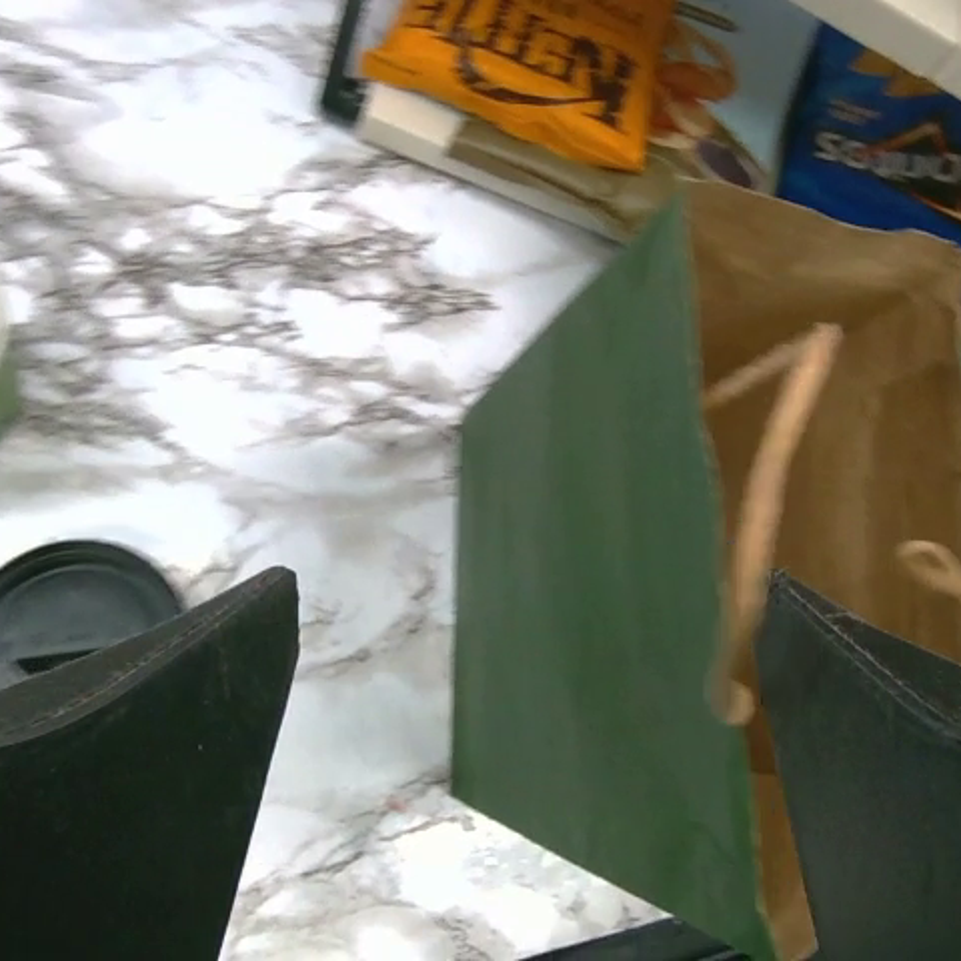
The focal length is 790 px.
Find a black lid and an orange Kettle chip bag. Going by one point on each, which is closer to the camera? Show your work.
Black lid: at (73, 599), depth ≈ 35.1 cm
Orange Kettle chip bag: at (557, 71), depth ≈ 44.9 cm
Depths: 35.1 < 44.9
Closer to the camera: black lid
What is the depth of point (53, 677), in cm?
9.4
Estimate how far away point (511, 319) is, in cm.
49.5
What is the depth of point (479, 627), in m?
0.40
